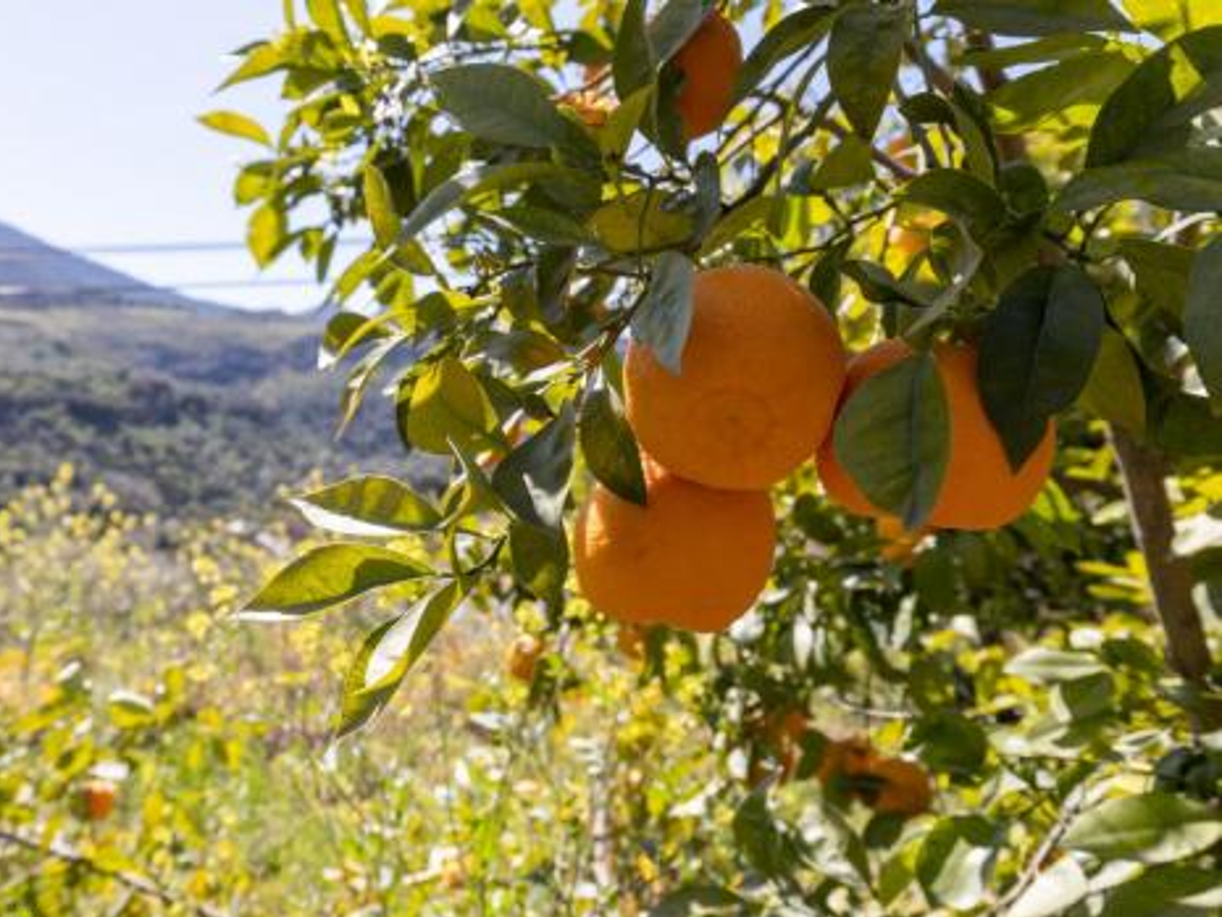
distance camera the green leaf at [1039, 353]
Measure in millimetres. Approximately 486 mm
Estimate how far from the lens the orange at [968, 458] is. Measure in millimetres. Approximately 528 mm
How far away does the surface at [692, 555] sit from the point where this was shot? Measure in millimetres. Approximately 602 mm
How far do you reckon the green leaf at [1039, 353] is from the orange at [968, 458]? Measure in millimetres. Approximately 55 mm
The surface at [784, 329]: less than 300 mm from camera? No
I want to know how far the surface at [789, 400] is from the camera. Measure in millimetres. Approximately 529 mm
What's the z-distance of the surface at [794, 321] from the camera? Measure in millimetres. Approximately 535 mm
